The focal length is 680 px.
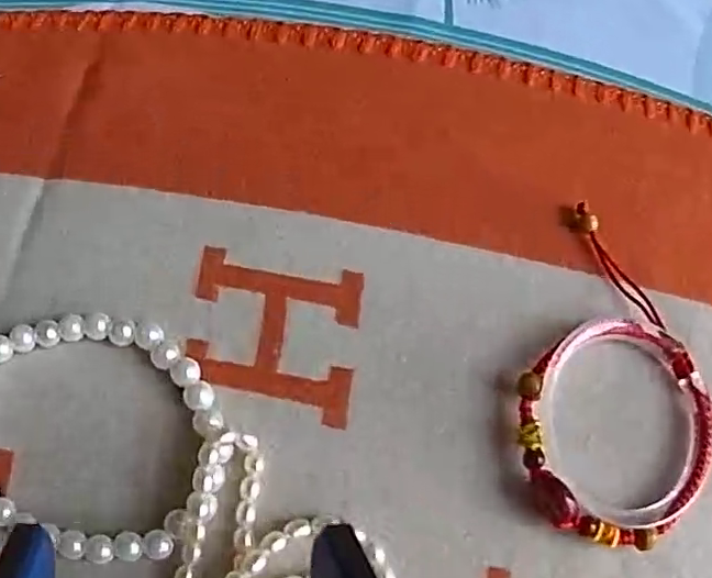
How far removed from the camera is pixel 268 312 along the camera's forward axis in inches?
7.17

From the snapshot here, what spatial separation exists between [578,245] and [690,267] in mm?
42

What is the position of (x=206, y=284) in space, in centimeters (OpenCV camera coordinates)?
(-4.2, -0.2, 18.4)

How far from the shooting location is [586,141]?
0.22m

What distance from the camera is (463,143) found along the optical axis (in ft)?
0.69

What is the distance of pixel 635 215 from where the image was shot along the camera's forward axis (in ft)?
0.68

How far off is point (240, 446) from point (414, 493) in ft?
0.15

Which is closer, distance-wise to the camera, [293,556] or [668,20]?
[293,556]

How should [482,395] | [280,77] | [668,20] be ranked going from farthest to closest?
[668,20]
[280,77]
[482,395]

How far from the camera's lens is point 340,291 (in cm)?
18.6

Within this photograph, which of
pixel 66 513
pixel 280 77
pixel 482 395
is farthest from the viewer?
pixel 280 77

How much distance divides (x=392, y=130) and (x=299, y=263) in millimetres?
57

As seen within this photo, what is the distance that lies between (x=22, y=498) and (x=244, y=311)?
79 millimetres

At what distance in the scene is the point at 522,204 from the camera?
20.4 centimetres

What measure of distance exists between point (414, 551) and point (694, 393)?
3.75 inches

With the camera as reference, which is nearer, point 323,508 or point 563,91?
point 323,508

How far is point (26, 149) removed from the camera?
0.20 meters

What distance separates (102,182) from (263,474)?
10.2 centimetres

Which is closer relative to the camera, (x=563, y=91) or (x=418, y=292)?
(x=418, y=292)

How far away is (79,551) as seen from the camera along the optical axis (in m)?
0.15

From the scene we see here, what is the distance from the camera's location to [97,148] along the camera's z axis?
201 millimetres

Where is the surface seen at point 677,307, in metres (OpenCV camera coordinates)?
(0.102, 0.003, 0.195)

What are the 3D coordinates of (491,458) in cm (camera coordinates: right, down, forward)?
(3.7, 4.3, 17.1)
